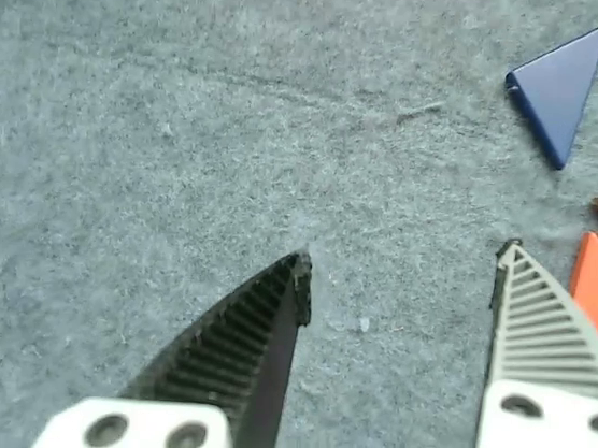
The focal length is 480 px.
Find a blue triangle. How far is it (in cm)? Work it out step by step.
Location: (549, 87)
Edges: (509, 72), (586, 97)
Apparent size = √((586 - 509)² + (97 - 72)²) = 81 px
Real size ≈ 3.3 cm
Depth = focal length · real size / apparent size = 480 · 3.3 / 81 = 19.6 cm
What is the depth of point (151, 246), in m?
0.23
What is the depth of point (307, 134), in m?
0.23
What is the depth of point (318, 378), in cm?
21.3
